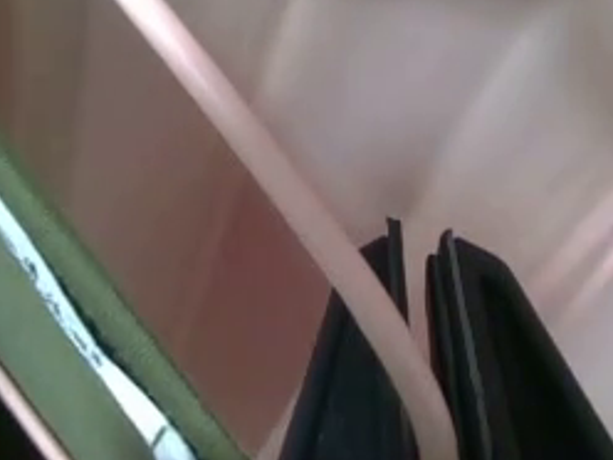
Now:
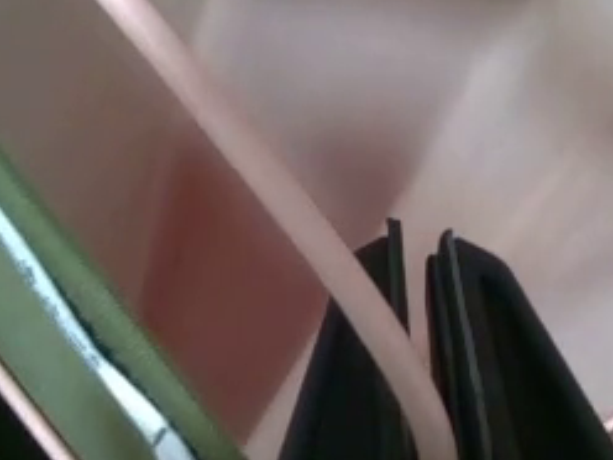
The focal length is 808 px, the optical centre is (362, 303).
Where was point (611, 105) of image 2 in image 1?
out of view
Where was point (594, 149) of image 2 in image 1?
out of view
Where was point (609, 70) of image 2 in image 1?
out of view
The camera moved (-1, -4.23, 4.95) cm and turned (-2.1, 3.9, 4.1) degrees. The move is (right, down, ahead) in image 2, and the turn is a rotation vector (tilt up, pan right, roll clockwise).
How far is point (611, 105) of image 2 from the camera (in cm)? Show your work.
Same point in image 1: out of view, so can't triangulate
Depth by eye ≈ 35.3 cm
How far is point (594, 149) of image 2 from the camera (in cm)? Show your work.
Same point in image 1: out of view, so can't triangulate
Depth by eye ≈ 37.6 cm
